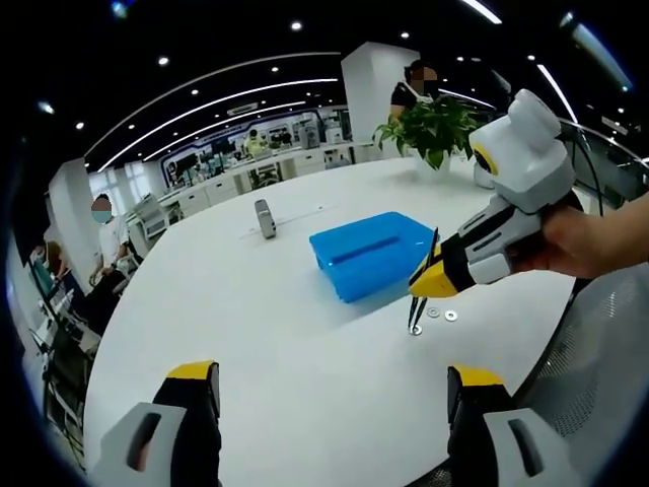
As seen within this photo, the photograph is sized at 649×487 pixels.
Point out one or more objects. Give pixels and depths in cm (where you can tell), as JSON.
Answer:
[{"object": "container", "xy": [370, 255], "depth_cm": 35.3}, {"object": "thin metal tweezers", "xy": [416, 311]}]

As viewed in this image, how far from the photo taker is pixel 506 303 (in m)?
0.22

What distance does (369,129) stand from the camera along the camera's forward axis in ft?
8.96

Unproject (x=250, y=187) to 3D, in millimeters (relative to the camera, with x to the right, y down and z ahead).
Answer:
(-1832, -1613, 4109)

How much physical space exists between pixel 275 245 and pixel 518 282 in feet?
1.53

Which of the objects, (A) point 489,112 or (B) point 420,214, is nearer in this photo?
(B) point 420,214

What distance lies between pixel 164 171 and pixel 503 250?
597.9 cm

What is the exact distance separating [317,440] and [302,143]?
338.3cm

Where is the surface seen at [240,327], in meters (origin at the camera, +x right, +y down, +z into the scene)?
(-0.133, 0.089, 0.267)

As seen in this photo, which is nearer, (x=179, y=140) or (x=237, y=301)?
(x=237, y=301)

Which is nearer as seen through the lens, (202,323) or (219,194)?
(202,323)

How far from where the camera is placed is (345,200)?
0.61 metres

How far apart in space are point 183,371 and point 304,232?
419 millimetres

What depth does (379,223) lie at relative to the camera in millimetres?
367

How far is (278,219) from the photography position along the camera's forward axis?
56.8 cm

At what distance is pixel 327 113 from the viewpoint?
4.26 meters

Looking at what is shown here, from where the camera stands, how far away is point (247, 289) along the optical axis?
333 mm

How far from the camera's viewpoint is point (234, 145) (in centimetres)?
402.4
